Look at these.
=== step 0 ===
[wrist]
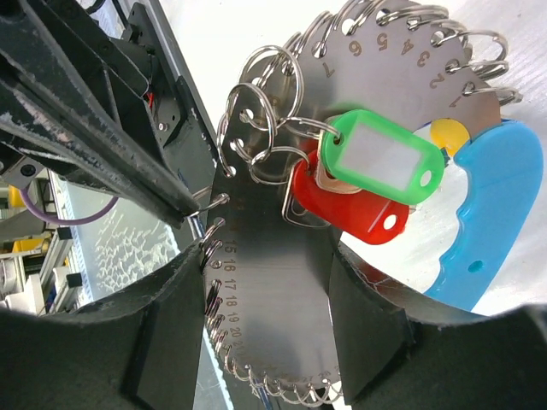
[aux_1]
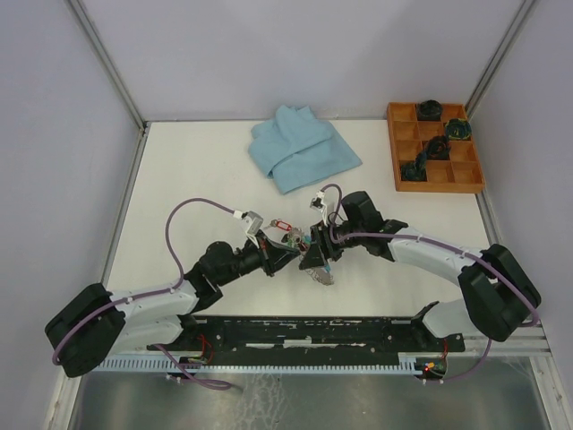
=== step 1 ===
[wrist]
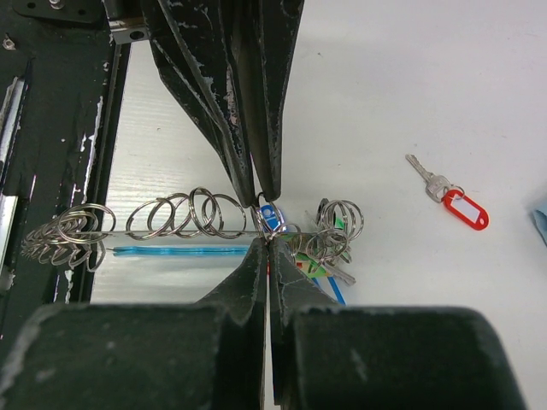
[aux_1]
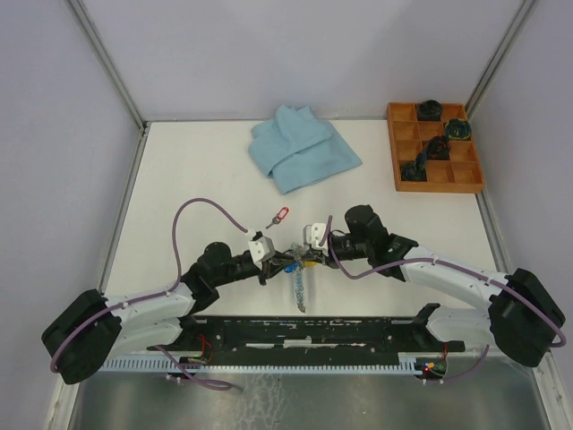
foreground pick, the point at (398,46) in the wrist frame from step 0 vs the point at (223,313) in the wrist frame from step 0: the point at (398,46) in the wrist frame from step 0
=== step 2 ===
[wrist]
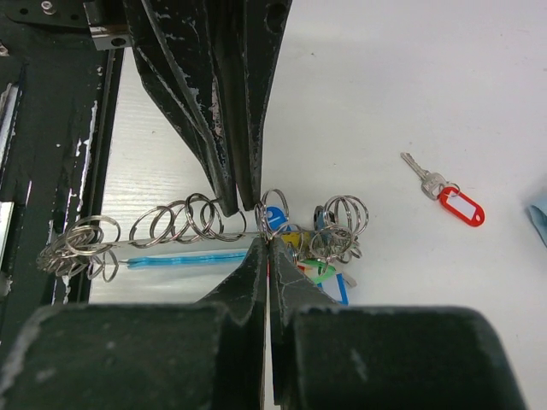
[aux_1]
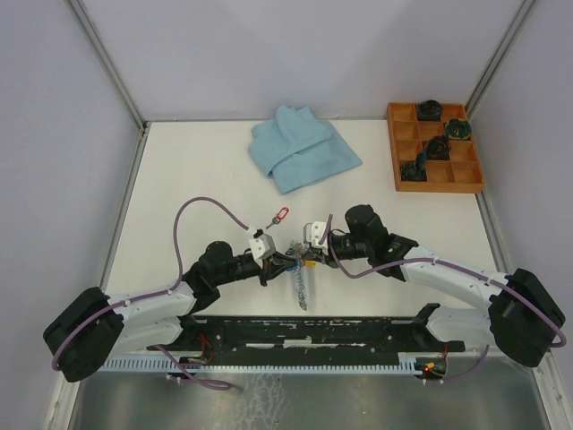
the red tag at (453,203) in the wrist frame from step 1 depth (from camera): 0.301m
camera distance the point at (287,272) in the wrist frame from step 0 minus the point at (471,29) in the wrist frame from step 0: -0.048m
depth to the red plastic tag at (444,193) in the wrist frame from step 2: 0.301m
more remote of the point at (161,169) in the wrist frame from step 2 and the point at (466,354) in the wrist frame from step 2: the point at (161,169) in the wrist frame from step 2
